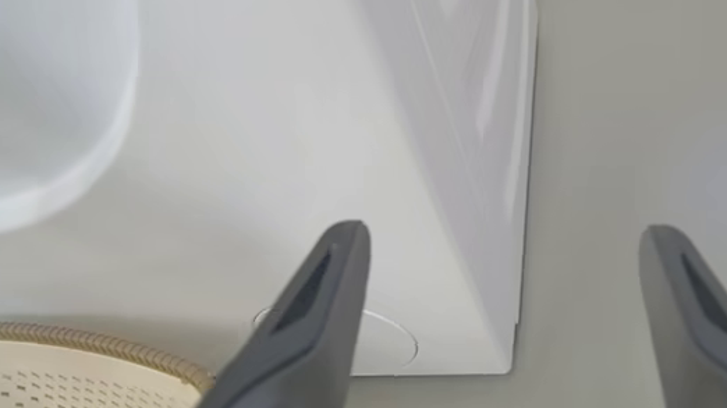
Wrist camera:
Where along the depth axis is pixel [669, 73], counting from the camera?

About 65 cm from the camera.

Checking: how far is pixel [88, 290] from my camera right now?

Pixel [88, 290] sits about 49 cm away.

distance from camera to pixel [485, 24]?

I'd say 48 cm.

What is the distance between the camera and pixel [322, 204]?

Maybe 38 cm.

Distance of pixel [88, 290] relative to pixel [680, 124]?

Around 50 cm, point to point.

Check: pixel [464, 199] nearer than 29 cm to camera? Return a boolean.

False

